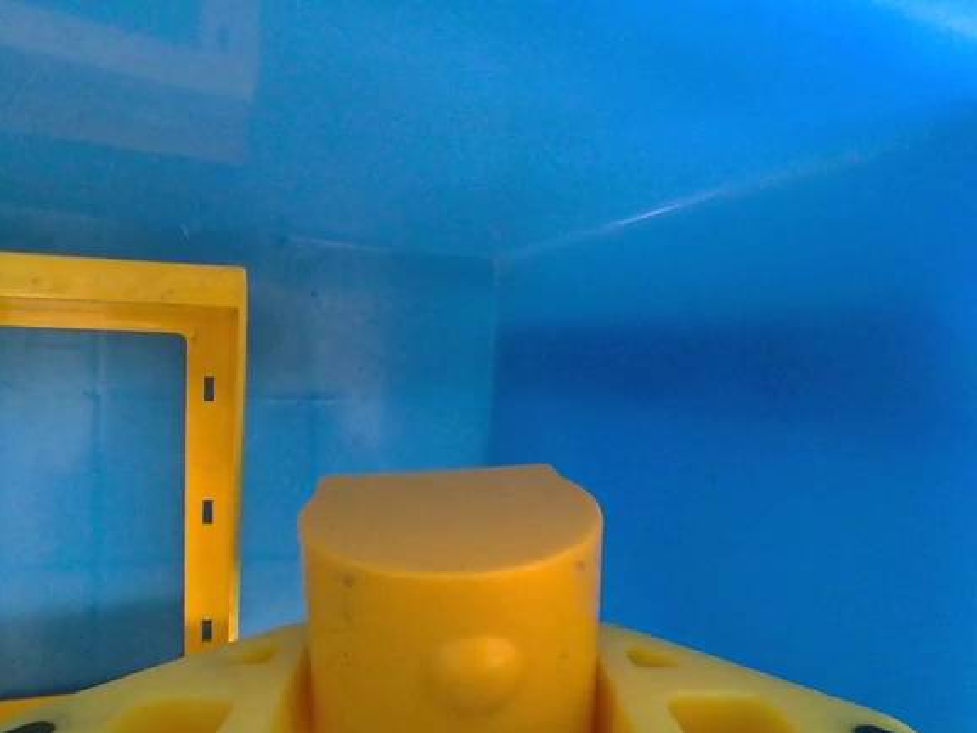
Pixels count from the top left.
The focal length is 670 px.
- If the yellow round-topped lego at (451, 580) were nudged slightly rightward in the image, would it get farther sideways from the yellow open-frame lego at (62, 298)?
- yes
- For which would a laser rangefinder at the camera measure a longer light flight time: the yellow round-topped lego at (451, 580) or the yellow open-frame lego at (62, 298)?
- the yellow open-frame lego
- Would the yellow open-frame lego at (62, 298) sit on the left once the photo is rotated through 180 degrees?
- no
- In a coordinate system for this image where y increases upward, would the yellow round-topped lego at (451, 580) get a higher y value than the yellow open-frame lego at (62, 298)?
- no
